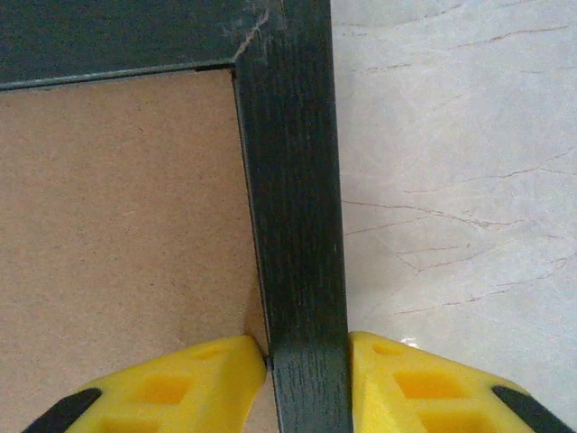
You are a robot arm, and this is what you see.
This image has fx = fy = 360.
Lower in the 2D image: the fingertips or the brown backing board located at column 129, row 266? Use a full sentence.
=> The fingertips are lower in the 2D image.
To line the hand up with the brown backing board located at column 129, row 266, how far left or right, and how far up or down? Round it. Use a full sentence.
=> To line the gripper up with the brown backing board located at column 129, row 266, it should move 4 cm left and 2 cm up.
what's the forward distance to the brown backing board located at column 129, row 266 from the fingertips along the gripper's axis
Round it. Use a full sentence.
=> To be level with the brown backing board located at column 129, row 266, the gripper must still advance 1 cm.
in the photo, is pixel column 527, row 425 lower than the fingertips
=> Yes.
